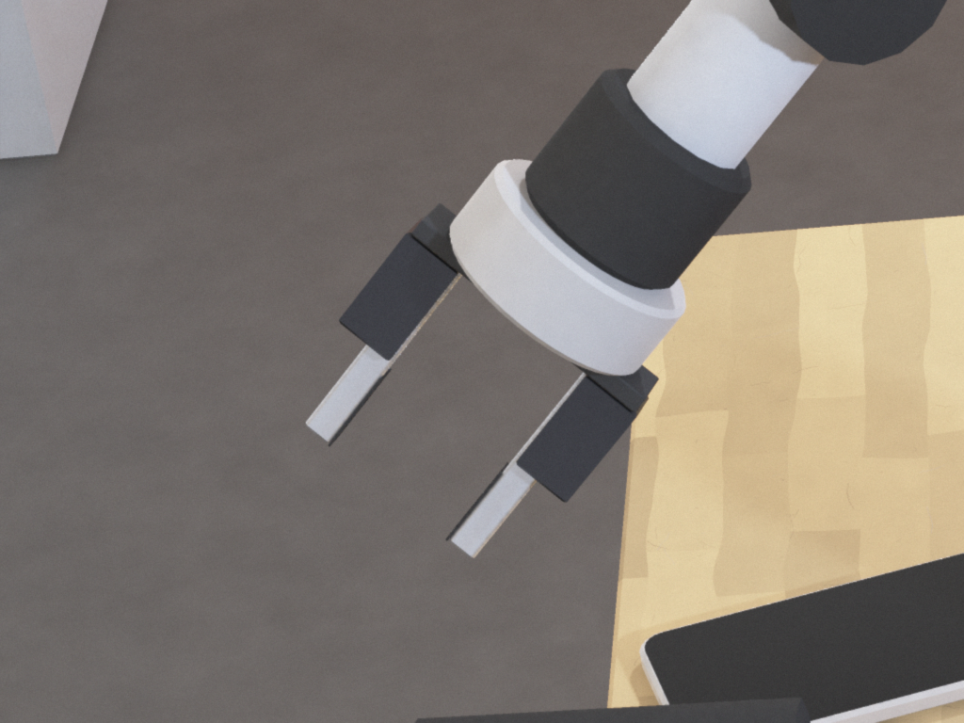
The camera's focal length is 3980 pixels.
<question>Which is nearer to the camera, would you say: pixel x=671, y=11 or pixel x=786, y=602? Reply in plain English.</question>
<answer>In the comparison between pixel x=671, y=11 and pixel x=786, y=602, the closer to the camera is pixel x=786, y=602.</answer>
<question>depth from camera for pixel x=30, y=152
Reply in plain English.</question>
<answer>The camera's distance to pixel x=30, y=152 comes out to 3.36 meters.</answer>
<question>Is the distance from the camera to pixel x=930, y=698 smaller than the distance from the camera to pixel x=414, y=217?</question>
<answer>yes</answer>
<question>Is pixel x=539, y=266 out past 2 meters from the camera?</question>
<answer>no</answer>
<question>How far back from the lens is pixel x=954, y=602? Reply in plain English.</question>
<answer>The z-distance from the camera to pixel x=954, y=602 is 1.46 meters.</answer>
